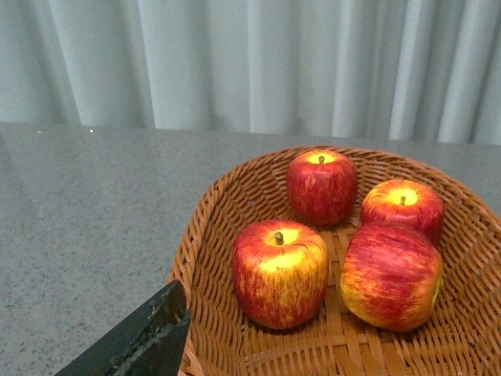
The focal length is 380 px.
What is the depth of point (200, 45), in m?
0.614
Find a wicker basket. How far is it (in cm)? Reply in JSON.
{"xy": [336, 372], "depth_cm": 23.8}
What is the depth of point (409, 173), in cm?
38.9
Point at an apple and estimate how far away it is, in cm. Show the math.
Pixel: (280, 256)
Opposite edges: (280, 219), (280, 328)
Span in the image = 328 − 219 = 109 px
Real span ≈ 7.4 cm
Distance from the camera = focal length × real span ÷ span in the image = 380 × 7.4 ÷ 109 = 25.8 cm
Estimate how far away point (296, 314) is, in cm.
24.8
